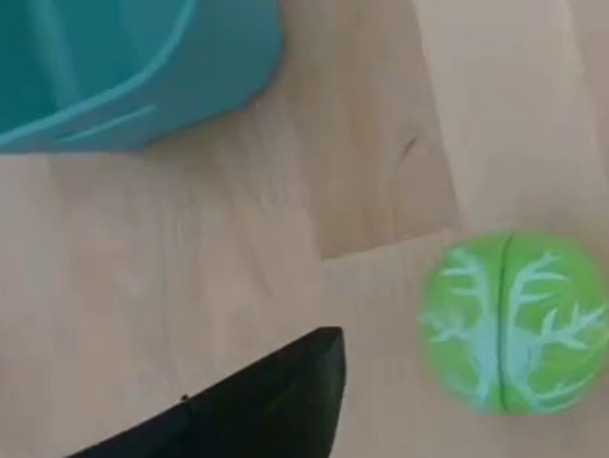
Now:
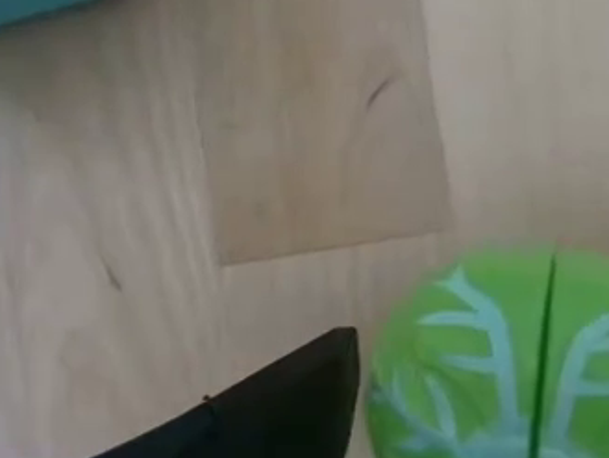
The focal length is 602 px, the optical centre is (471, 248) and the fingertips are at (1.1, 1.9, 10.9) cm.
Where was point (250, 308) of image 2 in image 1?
[342, 283]
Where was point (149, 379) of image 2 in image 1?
[282, 330]
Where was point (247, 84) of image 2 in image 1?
[329, 149]
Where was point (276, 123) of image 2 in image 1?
[349, 172]
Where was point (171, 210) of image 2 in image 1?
[289, 229]
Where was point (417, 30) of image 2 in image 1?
[429, 107]
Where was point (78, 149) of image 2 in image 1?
[230, 197]
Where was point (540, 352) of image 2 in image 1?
[500, 283]
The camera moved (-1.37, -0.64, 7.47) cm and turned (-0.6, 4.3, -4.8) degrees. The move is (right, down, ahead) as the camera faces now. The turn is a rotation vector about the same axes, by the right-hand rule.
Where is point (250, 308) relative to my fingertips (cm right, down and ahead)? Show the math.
In image 1: (342, 283)
Lens distortion: small
Without the rotation = (342, 283) rotated by (0.6, -4.3, 4.8) degrees = (292, 264)
Parallax in y = 264 - 308 = -44 px
Pixels from centre = 264 - 248 = 16 px
Depth = (focal length * move down - pixels from centre * move ahead) / parallax = (602 * (-0.64) - 16 * 7.47) / (-44) = (-385.28 - 119.52) / (-44) = -504.8 / (-44) = 11.5 cm
Right of the camera = (x - centre x) * depth / focal length = (250 - 471) * 11.5 / 602 = -4.2 cm
Down from the camera = (y - centre y) * depth / focal length = (308 - 248) * 11.5 / 602 = 1.1 cm
Offset = (right, down, depth) - fingertips = (-4.2, 1.1, 11.5) - (1.1, 1.9, 10.9) = (-5.3, -0.8, 0.6) cm
Between the fingers? no
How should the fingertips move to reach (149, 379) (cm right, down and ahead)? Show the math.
In image 1: (282, 330)
Lens distortion: small
Without the rotation = (282, 330) rotated by (0.6, -4.3, 4.8) degrees = (225, 307)
Parallax in x = 225 - 149 = 76 px
Pixels from centre = 225 - 471 = -246 px
Depth = (focal length * move right - pixels from centre * move ahead) / parallax = (602 * (-1.37) - (-246) * 7.47) / 76 = (-824.74 - (-1837.62)) / 76 = 1012.88 / 76 = 13.3 cm
Right of the camera = (x - centre x) * depth / focal length = (149 - 471) * 13.3 / 602 = -7.1 cm
Down from the camera = (y - centre y) * depth / focal length = (379 - 248) * 13.3 / 602 = 2.9 cm
Offset = (right, down, depth) - fingertips = (-7.1, 2.9, 13.3) - (1.1, 1.9, 10.9) = (-8.2, 1.0, 2.4) cm
Between the fingers? no
